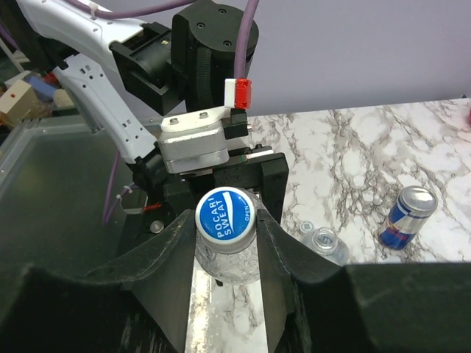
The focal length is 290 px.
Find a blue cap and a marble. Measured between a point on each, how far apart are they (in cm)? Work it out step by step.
Blue cap: pixel (224, 209), depth ≈ 13.9 cm
Marble: pixel (352, 158), depth ≈ 67.2 cm
Gap across the image ≈ 28.0 cm
Depth gap = 67.2 - 13.9 = 53.3 cm
Total distance = √(gap across the image² + depth gap²) = √(28.0² + 53.3²) = 60.2 cm
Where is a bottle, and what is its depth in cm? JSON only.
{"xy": [226, 254], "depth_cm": 14.5}
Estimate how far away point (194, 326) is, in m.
0.485
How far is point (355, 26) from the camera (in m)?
0.656
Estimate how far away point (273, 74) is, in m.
0.755
